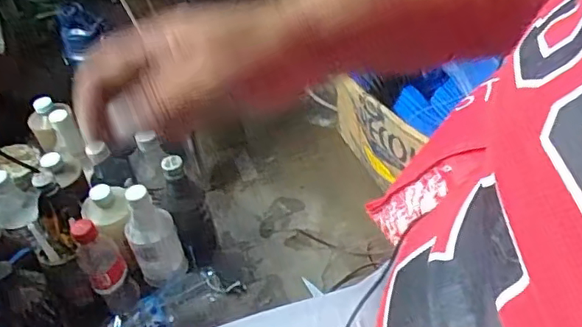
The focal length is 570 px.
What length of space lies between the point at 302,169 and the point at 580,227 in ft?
2.83

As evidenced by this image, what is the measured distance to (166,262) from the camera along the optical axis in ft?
2.71

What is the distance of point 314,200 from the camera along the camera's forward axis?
3.154 feet

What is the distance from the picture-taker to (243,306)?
835mm

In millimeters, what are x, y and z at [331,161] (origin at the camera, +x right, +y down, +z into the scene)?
(72, -3, 1000)

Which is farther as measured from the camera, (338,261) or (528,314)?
(338,261)

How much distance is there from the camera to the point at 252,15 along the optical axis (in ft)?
0.97

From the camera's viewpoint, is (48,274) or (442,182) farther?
(48,274)

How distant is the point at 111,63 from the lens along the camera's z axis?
28.9cm

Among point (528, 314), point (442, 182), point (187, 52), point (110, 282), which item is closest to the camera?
point (528, 314)

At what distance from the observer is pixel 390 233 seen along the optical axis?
0.63 metres

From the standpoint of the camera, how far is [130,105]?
0.944ft

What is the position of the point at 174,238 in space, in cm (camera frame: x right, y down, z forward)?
(-16.6, 10.7, 81.1)

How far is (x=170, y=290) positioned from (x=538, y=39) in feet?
2.33

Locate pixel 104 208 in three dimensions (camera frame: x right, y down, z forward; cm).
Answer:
(-26.2, 6.4, 79.9)

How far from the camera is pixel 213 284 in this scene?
0.84 meters

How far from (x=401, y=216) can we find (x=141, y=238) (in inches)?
14.54

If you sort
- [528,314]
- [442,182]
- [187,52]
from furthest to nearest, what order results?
[442,182] > [187,52] > [528,314]

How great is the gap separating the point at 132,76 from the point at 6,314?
60.5 centimetres

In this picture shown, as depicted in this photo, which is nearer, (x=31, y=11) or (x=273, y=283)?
(x=273, y=283)

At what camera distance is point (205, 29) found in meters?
0.28

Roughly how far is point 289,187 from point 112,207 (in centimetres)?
31.3

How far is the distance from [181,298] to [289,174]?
0.30m
